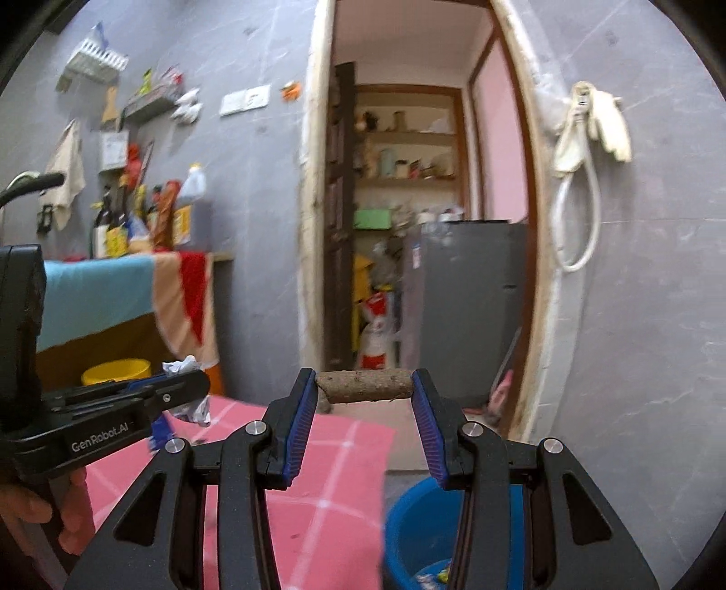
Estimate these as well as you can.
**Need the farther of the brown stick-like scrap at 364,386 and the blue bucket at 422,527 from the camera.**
The blue bucket is further away.

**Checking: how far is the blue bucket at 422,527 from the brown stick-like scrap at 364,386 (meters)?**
That's roughly 0.393 m.

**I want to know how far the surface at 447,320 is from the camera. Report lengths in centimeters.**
Roughly 104.3 cm from the viewpoint.

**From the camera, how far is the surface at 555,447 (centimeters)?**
Its depth is about 6.0 cm.

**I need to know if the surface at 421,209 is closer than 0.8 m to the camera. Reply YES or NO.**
NO

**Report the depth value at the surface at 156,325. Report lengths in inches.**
Roughly 17.5 in.

